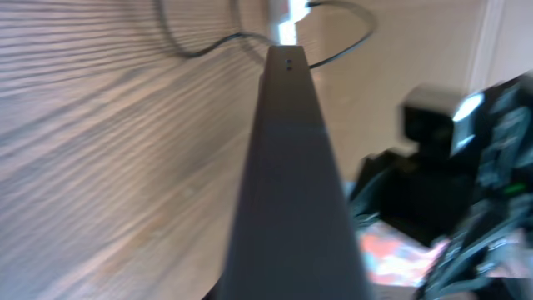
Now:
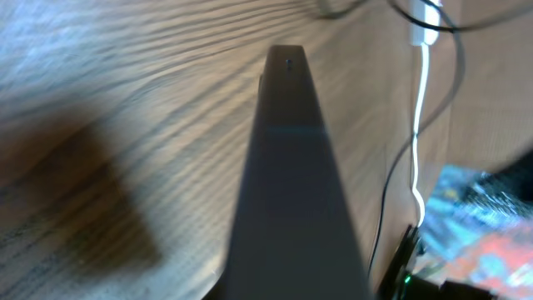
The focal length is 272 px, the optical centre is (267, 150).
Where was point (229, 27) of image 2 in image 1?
[75, 59]
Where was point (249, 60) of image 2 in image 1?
[101, 87]
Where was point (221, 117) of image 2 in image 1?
[69, 138]
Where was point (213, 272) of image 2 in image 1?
[64, 291]
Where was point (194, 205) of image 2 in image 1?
[37, 223]
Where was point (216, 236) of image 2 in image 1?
[67, 253]
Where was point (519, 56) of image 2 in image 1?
[364, 91]
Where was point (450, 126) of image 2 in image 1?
hidden
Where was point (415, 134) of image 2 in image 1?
hidden
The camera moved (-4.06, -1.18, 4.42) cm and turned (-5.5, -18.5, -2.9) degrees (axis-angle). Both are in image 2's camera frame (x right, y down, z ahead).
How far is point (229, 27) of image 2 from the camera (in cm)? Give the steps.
In image 1: (75, 59)
Lens distortion: small
Corrected for the turn = (75, 59) rotated by (5.5, 18.5, 2.9) degrees = (186, 38)
Shift in x = 186 - 229 = -43 px
Pixels from centre = 186 - 267 = -81 px
Depth = (focal length * move right - pixels from centre * move ahead) / shift = (272 * (-4.06) - (-81) * 4.42) / (-43) = (-1104.32 - (-358.02)) / (-43) = -746.3 / (-43) = 17.4 cm
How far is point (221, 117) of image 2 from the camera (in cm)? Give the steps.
In image 1: (69, 138)
Lens distortion: small
Corrected for the turn = (69, 138) rotated by (5.5, 18.5, 2.9) degrees = (181, 109)
Shift in x = 181 - 221 = -40 px
Pixels from centre = 181 - 267 = -86 px
Depth = (focal length * move right - pixels from centre * move ahead) / shift = (272 * (-4.06) - (-86) * 4.42) / (-40) = (-1104.32 - (-380.12)) / (-40) = -724.2 / (-40) = 18.1 cm
